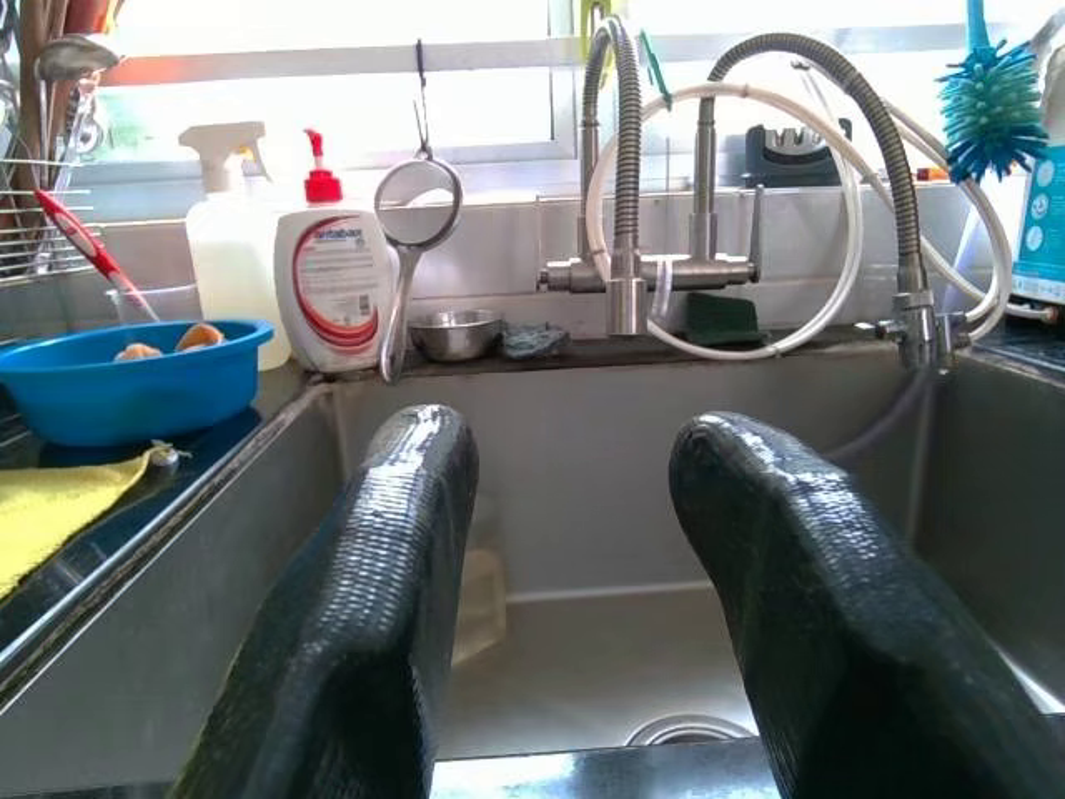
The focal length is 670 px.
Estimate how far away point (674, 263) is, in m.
0.55
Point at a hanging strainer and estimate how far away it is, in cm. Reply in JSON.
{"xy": [416, 208], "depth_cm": 56.5}
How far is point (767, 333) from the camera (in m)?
0.57
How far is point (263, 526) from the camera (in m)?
0.40
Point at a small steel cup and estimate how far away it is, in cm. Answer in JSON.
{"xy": [453, 335], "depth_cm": 55.2}
